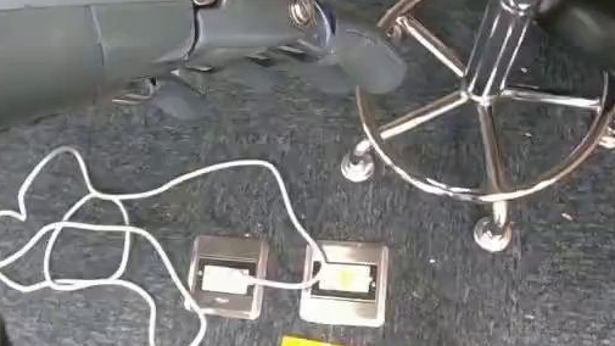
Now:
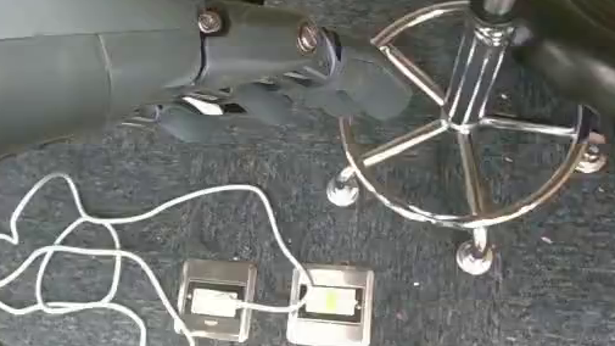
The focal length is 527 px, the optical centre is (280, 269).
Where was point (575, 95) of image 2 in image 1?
[602, 63]
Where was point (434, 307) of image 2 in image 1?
[450, 285]
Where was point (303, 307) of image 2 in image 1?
[317, 284]
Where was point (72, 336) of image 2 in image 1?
[80, 314]
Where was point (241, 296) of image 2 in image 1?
[253, 273]
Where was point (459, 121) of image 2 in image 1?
[480, 92]
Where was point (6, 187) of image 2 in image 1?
[13, 162]
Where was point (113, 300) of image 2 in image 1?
[122, 277]
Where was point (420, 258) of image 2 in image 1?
[436, 235]
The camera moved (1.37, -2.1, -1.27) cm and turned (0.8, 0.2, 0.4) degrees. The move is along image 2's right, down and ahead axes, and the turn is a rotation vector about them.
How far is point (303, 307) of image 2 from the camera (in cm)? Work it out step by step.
Match in image 1: (317, 284)
Lens distortion: small
Without the rotation = (317, 284) rotated by (-0.8, -0.2, -0.4) degrees = (315, 291)
Shift in y = 291 - 307 = -16 px
Pixels from centre = 291 - 269 = 22 px
Depth = (focal length · move down - pixels from centre · move ahead) / shift = (527 · (-2.1) - 22 · (-1.27)) / (-16) = (-1106.7 - (-27.94)) / (-16) = -1078.76 / (-16) = 67.4 cm
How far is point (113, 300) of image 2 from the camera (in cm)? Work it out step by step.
Match in image 1: (122, 277)
Lens distortion: small
Without the rotation = (122, 277) rotated by (-0.8, -0.2, -0.4) degrees = (120, 285)
Shift in y = 285 - 300 = -15 px
Pixels from centre = 285 - 269 = 16 px
Depth = (focal length · move down - pixels from centre · move ahead) / shift = (527 · (-2.1) - 16 · (-1.27)) / (-15) = (-1106.7 - (-20.32)) / (-15) = -1086.38 / (-15) = 72.4 cm
